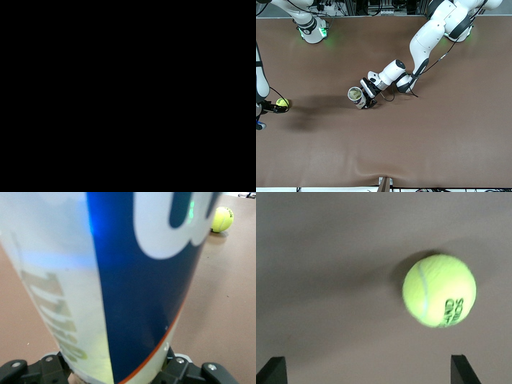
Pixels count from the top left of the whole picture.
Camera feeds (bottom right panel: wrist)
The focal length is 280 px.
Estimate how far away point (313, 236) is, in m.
0.270
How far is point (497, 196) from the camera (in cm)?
27.0
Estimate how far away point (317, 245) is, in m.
0.274
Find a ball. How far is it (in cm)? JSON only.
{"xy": [439, 290], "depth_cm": 24.4}
